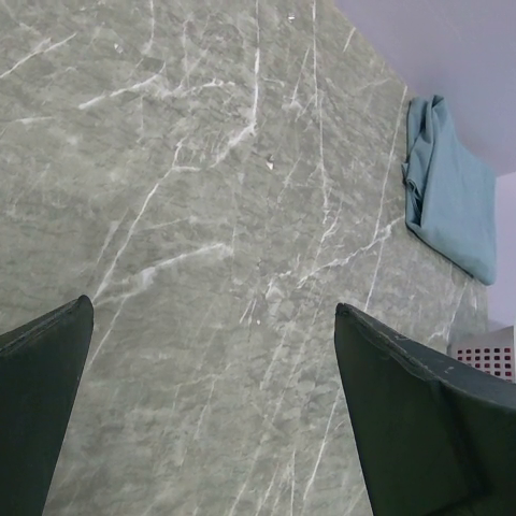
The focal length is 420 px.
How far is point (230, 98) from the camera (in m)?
0.402
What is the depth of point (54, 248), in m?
0.274
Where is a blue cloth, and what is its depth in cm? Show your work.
Location: (450, 187)
Endpoints: (447, 107), (450, 259)
Span in the image = sqrt((450 - 447)^2 + (259 - 107)^2) = 152 px
Real span ≈ 23.6 cm
Depth = focal length * real span / span in the image = 420 * 23.6 / 152 = 65.2 cm
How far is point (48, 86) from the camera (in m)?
0.286
